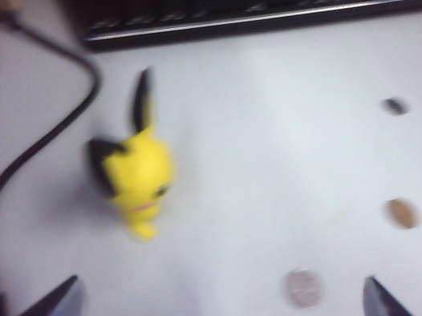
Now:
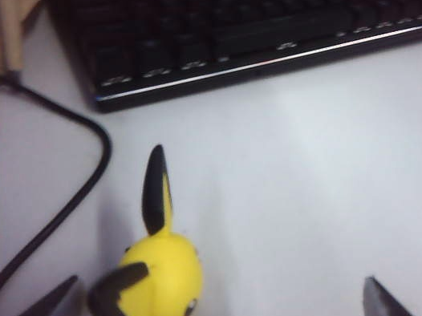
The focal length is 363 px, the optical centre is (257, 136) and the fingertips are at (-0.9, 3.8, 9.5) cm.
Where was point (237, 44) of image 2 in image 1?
[212, 2]
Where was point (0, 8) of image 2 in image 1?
out of view
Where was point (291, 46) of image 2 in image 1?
[259, 9]
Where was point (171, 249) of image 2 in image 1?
[150, 143]
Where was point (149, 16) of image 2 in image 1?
out of view
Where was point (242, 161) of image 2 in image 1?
[213, 101]
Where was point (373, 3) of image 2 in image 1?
out of view
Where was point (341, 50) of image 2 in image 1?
[304, 17]
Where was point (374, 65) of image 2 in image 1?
[332, 33]
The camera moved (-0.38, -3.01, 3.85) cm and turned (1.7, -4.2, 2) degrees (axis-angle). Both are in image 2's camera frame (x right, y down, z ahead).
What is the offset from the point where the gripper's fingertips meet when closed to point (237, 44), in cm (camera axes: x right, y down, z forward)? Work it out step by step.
Same point in image 1: (212, 2)
Lens distortion: small
Without the rotation = (212, 2) rotated by (-1.7, 4.2, -2) degrees = (235, 16)
Parallax in y = 16 − 44 = -28 px
Pixels from centre = 16 − 136 = -120 px
Depth = (focal length × move down − pixels from centre × move ahead) ÷ parallax = (363 × (-3.01) − (-120) × 3.85) ÷ (-28) = (-1092.63 − (-462)) ÷ (-28) = -630.63 ÷ (-28) = 22.5 cm
Right of the camera = (x − centre x) × depth ÷ focal length = (237 − 257) × 22.5 ÷ 363 = -1.2 cm
Down from the camera = (y − centre y) × depth ÷ focal length = (44 − 136) × 22.5 ÷ 363 = -5.7 cm
Offset = (right, down, depth) − fingertips = (-1.2, -5.7, 22.5) − (-0.9, 3.8, 9.5) = (-0.3, -9.5, 13.0) cm
If I closed now, would that point be between the fingertips? no
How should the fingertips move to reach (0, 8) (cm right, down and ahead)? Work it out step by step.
Same point in image 1: out of view, so can't triangulate
Depth ≈ 20.0 cm
Right of the camera = (x − centre x) × depth ÷ focal length = (0 − 257) × 20.0 ÷ 363 = -14.2 cm
Down from the camera = (y − centre y) × depth ÷ focal length = (8 − 136) × 20.0 ÷ 363 = -7.1 cm
Offset = (right, down, depth) − fingertips = (-14.2, -7.1, 20.0) − (-0.9, 3.8, 9.5) = (-13.3, -10.9, 10.5) cm
If I closed now, would that point be between the fingertips? no
